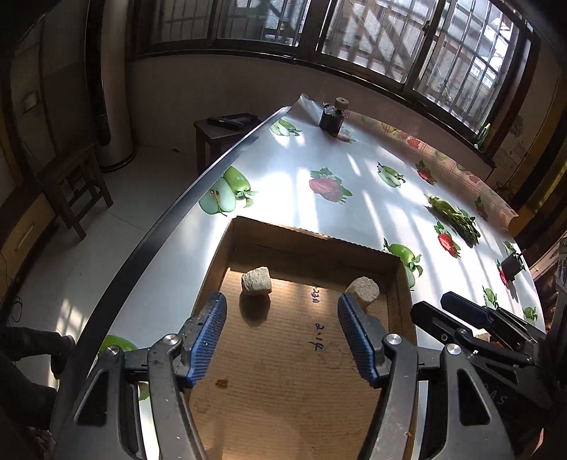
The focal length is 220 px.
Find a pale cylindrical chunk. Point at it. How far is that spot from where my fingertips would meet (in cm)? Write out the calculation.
Where the fingertips would meet: at (282, 295), depth ~ 13.1 cm
Pale cylindrical chunk: at (257, 283), depth ~ 19.0 cm
Forward = object depth - fingertip depth = 19.0 - 13.1 = 5.9 cm
Right of the fingertips ~ -2.2 cm
Down from the fingertips ~ 0.5 cm
Distance = sqrt(forward**2 + right**2 + down**2) = sqrt(5.9**2 + (-2.2)**2 + 0.5**2) = 6.3 cm
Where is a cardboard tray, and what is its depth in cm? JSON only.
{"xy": [282, 390], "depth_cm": 15.6}
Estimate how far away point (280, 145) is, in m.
0.395
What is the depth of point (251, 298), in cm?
20.6
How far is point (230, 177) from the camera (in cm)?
27.9
